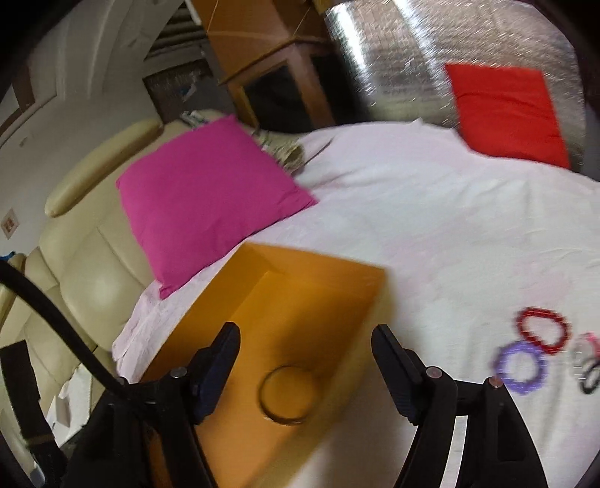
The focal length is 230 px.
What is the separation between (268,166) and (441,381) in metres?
0.495

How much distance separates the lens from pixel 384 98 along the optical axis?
710 mm

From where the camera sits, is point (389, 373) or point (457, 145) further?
point (457, 145)

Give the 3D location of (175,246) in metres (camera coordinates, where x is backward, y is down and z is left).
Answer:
(-0.394, -0.034, 0.246)

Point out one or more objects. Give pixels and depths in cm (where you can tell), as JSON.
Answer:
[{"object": "magenta cushion", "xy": [206, 202], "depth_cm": 41.1}, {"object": "pink blanket", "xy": [431, 225], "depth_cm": 29.1}, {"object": "thin metal bangle", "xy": [286, 393]}, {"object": "purple bead bracelet", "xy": [519, 369]}, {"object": "open orange box", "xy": [330, 285], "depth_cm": 25.4}, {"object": "red bead bracelet", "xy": [543, 330]}]

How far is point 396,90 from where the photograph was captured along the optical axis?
25.73 inches

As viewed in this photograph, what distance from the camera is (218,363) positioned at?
8.4cm

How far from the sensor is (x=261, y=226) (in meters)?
0.449

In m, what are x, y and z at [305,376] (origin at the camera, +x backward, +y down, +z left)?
(-0.200, 0.105, -0.002)

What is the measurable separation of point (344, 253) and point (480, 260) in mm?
183

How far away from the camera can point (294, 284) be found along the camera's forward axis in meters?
0.292

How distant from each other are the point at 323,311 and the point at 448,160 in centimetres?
42.3

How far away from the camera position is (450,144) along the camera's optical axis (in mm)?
394

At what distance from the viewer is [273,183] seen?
1.495 ft

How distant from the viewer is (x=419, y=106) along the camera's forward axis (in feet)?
2.150

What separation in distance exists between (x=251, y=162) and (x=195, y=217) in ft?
0.560

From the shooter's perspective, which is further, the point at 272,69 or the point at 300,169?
the point at 272,69
